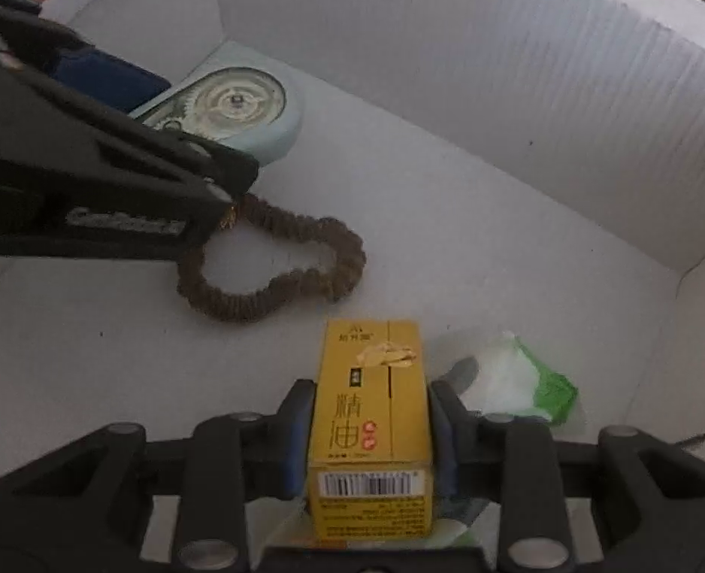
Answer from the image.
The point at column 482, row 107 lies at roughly 22.6 centimeters from the camera.
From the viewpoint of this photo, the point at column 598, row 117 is 19.1 centimeters away.
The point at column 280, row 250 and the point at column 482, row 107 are 10.5 centimeters apart.
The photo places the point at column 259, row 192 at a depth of 24.7 centimeters.
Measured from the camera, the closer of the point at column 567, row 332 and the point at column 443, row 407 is the point at column 443, row 407.
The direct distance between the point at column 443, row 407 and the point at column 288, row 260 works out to 12.6 centimeters.
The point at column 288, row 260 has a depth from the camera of 23.0 centimeters.
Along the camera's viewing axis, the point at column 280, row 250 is 23.2 centimeters out.
